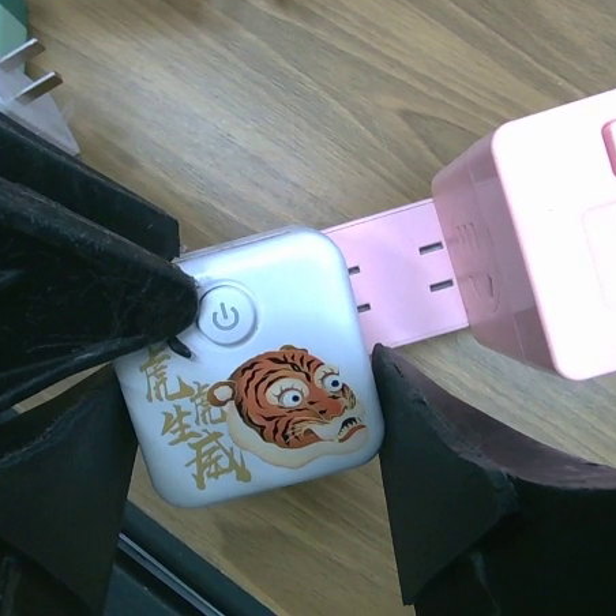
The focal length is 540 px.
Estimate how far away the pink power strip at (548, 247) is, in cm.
11.9
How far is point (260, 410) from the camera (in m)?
0.12
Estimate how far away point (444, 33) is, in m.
0.20
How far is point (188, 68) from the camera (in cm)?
21.3
